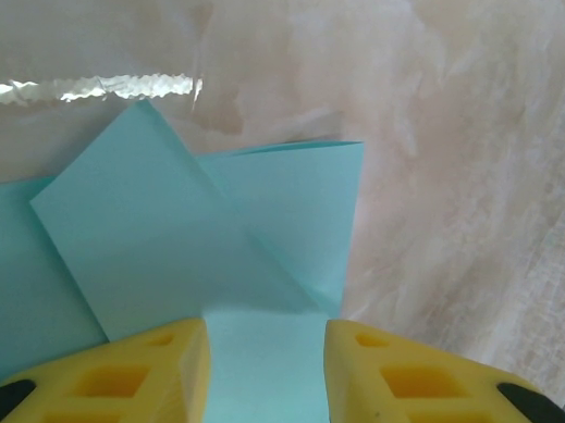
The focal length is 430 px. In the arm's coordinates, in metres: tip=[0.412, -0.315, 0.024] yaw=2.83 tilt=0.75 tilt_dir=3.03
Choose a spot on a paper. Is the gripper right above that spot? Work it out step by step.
Paper: pixel (2, 308)
Going straight down, the gripper lands at: (244, 324)
Offset right in the image ≈ -0.044 m
Offset up in the image ≈ 0.024 m
Image right, in the arm's axes = (cos(yaw), sin(yaw)) = (cos(2.83), sin(2.83)) = (-0.952, 0.307)
Image up, in the arm's axes = (-sin(yaw), cos(yaw)) = (-0.307, -0.952)
Move = offset right × image right + offset up × image up = -0.044 × (-0.952, 0.307) + 0.024 × (-0.307, -0.952) = (0.035, -0.036) m
Target = tip + move = (0.412, -0.315) + (0.035, -0.036) = (0.447, -0.351) m
Distance to move = √(0.035² + (-0.036)²) = 0.050 m
Lined up (within 0.02 m)? 0.050 ≥ 0.02, so no
